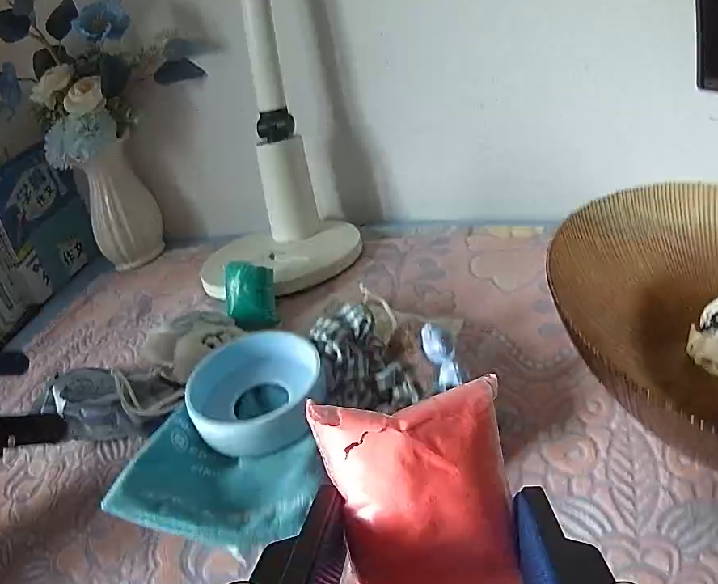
I'd like the distance from the camera to point column 563, row 201. Use centimetres.
46.2 cm
I'd like the distance from the camera to point column 681, row 327. Use centimetres.
28.1 cm
I'd like the distance from the camera to point column 665, row 565. Use centimetres.
15.8 cm
I'd like the distance from the camera to point column 179, row 266. Use centimetres.
53.4 cm
I'd like the distance from the camera to point column 525, row 245. Use centimetres.
41.0 cm
I'd like the distance from the camera to point column 551, row 391. Use centimetres.
26.4 cm
